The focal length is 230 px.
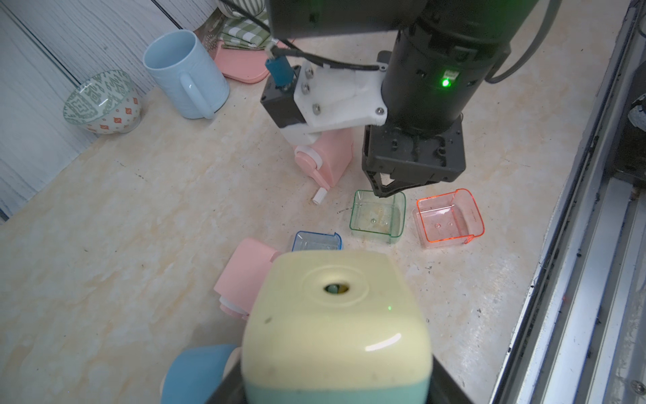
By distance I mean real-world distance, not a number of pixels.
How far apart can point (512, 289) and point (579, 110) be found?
0.890 ft

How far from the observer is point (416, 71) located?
122 mm

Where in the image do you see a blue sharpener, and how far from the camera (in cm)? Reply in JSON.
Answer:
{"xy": [195, 374], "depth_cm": 19.4}

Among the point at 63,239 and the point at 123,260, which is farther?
the point at 63,239

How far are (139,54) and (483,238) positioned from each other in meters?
0.632

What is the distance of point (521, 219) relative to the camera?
265 millimetres

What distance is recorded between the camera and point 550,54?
1.173 feet

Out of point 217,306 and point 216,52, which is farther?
point 216,52

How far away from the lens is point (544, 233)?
0.257 meters

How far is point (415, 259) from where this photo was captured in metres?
0.260

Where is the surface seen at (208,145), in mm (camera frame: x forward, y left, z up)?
(367, 200, 105)

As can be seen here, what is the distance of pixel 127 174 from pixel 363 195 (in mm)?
379

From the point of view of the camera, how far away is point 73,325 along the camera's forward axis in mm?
277

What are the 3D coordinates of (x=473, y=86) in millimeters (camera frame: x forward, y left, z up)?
(125, -78, 66)

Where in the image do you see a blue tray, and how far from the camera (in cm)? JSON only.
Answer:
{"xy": [317, 241], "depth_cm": 27.5}

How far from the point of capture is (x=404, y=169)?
0.156m

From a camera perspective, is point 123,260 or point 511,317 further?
point 123,260

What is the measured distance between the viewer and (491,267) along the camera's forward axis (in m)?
0.248

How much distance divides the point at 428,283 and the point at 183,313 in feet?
0.934
